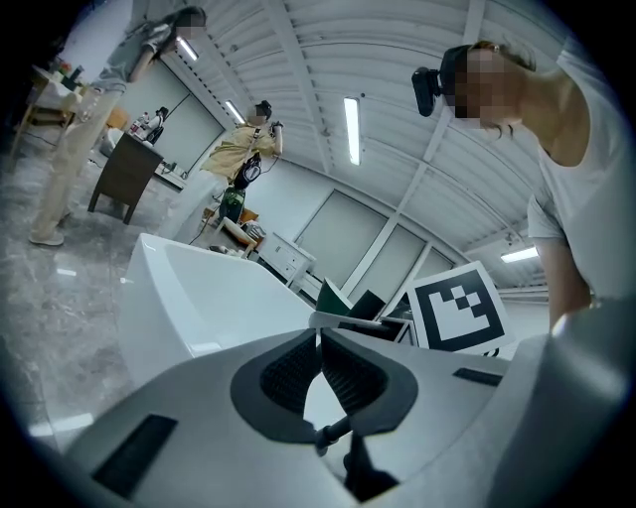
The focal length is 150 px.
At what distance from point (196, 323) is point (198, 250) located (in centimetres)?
38.5

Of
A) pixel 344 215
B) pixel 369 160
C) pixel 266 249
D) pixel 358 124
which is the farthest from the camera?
pixel 344 215

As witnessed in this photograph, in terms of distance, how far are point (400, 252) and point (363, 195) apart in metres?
1.629

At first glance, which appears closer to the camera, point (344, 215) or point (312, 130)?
point (312, 130)

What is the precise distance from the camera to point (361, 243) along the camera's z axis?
11.020 feet

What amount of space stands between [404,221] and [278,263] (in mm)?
2953

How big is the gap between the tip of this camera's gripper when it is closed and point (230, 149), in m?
1.482

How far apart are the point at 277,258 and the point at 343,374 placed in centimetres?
306.0

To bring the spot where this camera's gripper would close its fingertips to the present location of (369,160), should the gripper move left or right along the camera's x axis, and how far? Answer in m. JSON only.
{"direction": "right", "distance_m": 0.988}

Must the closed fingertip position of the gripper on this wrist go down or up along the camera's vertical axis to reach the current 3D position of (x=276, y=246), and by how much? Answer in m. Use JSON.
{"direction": "up", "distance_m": 0.240}

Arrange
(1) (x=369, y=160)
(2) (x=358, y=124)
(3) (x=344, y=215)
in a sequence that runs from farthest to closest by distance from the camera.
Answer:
(3) (x=344, y=215), (1) (x=369, y=160), (2) (x=358, y=124)

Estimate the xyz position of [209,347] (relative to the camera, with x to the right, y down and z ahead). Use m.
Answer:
(-0.217, 0.186, 0.234)

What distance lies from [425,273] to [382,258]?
3.469ft

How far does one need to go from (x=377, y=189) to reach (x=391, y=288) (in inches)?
89.27

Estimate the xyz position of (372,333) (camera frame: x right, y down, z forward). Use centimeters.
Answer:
(4.8, 6.9, 11.9)

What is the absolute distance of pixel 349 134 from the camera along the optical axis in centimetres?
181.9

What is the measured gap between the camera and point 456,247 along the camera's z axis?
2.563 metres

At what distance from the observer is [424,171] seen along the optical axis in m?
1.882

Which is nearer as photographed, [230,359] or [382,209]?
[230,359]

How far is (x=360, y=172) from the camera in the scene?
301.4 cm

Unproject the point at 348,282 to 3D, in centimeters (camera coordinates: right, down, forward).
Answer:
(66.4, 57.9, 315.7)

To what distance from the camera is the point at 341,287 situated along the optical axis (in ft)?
10.541

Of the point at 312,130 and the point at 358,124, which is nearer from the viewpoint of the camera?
the point at 358,124

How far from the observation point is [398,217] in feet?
10.352

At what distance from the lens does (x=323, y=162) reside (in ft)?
10.131

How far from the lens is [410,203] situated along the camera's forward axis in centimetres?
281.6

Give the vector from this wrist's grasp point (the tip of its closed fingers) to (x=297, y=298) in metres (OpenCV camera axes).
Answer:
(-0.126, 0.204, 0.766)
